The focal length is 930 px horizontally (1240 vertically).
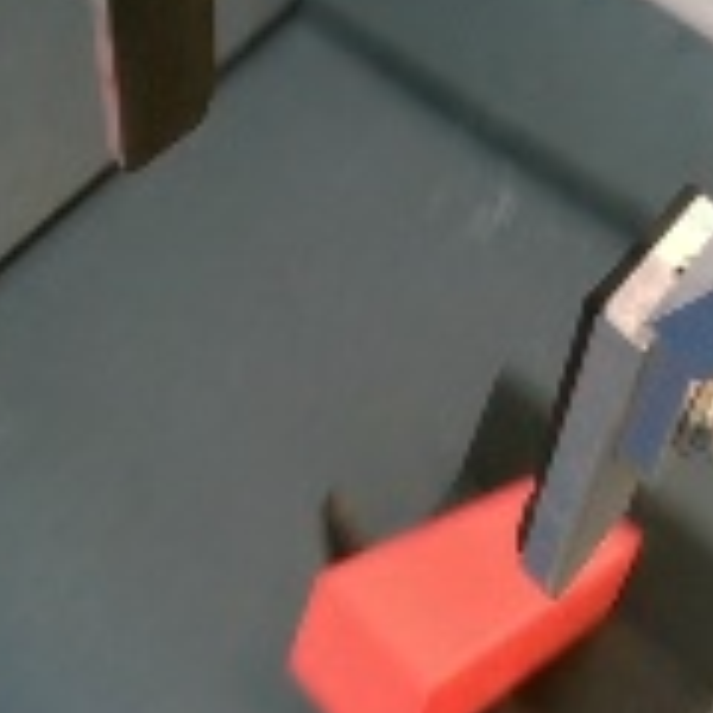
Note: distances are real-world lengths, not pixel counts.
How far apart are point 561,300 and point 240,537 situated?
0.178m

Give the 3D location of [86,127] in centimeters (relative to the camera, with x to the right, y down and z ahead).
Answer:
(-14.9, -9.3, 51.2)

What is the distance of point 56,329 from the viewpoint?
46.8 centimetres

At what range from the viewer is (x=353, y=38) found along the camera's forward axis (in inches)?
22.43

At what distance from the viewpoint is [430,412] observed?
0.429m

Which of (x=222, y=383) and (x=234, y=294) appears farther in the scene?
(x=234, y=294)

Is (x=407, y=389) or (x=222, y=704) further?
(x=407, y=389)

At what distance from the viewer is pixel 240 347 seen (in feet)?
1.494

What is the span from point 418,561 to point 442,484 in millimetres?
133

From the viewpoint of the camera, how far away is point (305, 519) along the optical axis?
402mm

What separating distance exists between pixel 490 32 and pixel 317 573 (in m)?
0.252

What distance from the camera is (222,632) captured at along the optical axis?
1.233 ft

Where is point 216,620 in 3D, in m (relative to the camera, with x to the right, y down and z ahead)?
(-0.058, 0.083, 0.378)

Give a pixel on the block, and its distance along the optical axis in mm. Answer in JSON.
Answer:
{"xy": [460, 632], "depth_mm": 260}

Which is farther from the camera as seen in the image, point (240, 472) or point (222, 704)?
point (240, 472)

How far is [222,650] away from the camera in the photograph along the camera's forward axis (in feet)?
1.218

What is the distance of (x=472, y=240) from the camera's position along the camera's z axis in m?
0.484

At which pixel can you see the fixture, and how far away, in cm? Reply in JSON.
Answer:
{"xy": [650, 704], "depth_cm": 34.5}

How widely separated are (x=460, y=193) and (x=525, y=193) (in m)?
0.033
